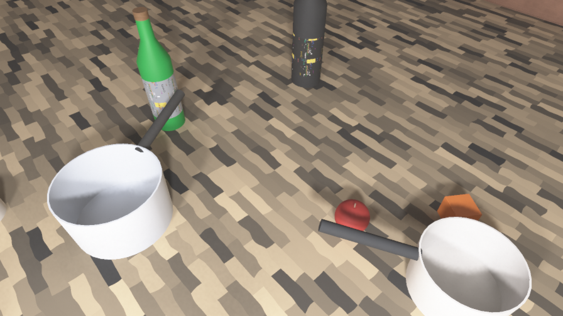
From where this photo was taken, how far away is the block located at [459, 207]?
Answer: 70.7 cm
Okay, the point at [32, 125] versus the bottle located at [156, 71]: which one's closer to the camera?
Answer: The bottle located at [156, 71]
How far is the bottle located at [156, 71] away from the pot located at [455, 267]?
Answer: 73.7 cm
